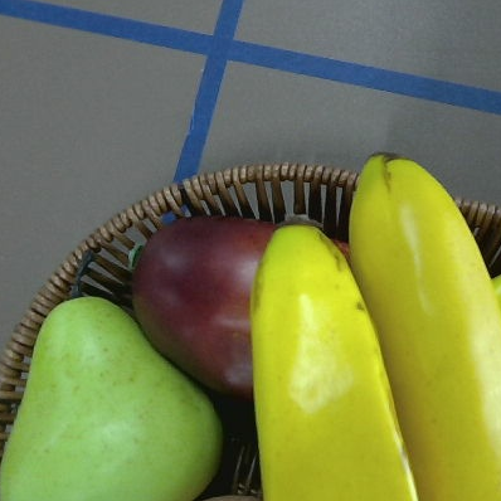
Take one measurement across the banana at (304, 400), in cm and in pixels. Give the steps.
Actual size ≈ 3.6 cm
Edge pixels: (255, 407), (389, 389)
Size in the image = sqrt((389 - 255)^2 + (407 - 389)^2) = 135 px
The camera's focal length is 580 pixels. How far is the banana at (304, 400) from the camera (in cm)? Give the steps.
Depth = focal length * actual size / size in the image = 580 * 3.6 / 135 = 15.5 cm
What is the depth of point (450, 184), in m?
0.261
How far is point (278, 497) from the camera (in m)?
0.146
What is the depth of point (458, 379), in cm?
15.7
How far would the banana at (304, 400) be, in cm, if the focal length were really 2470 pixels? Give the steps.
Depth = focal length * actual size / size in the image = 2470 * 3.6 / 135 = 65.9 cm
